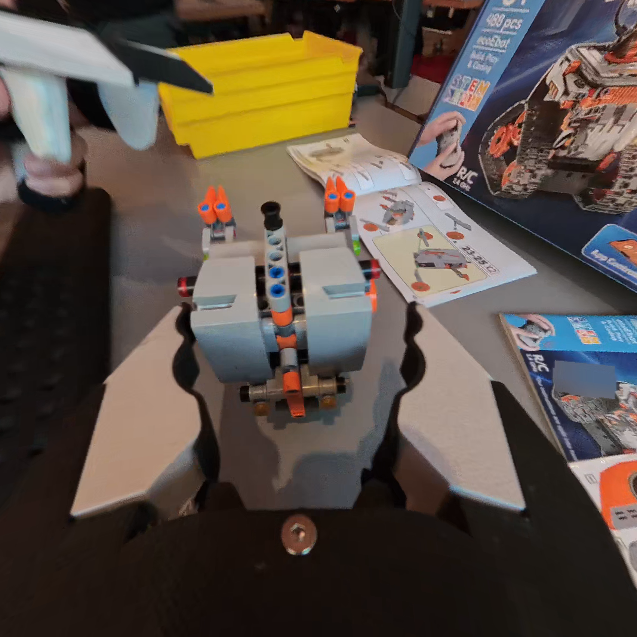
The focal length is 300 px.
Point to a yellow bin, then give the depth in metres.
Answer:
(263, 94), 0.435 metres

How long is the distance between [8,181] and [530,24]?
1.444ft

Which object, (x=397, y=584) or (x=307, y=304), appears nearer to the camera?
(x=397, y=584)

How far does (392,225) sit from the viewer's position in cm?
32.7

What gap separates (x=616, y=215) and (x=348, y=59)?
443mm

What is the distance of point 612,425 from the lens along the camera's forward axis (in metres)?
0.19

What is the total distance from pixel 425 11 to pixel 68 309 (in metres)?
2.62

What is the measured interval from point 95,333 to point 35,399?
0.196 feet

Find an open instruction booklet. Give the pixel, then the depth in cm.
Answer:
[430,245], 30.9 cm

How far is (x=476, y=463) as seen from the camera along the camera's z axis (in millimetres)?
66

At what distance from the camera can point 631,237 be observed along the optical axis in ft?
0.77

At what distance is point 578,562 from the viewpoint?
0.169 ft

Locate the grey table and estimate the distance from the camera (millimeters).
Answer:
[147, 206], 375 millimeters

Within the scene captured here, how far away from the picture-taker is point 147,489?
2.27 inches

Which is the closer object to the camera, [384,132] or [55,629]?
[55,629]

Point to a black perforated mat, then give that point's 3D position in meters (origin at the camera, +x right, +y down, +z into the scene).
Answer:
(22, 354), at (-0.211, 0.025, 0.203)

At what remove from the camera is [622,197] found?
236mm

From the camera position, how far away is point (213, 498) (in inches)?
2.23

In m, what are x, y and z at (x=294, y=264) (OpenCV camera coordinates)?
(-0.010, -0.021, 0.120)

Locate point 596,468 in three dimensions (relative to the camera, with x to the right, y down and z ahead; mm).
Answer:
(153, 83, 174)

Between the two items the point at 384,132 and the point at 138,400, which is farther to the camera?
the point at 384,132

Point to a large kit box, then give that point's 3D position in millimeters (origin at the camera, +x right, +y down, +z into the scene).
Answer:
(566, 121), at (200, -161, 260)
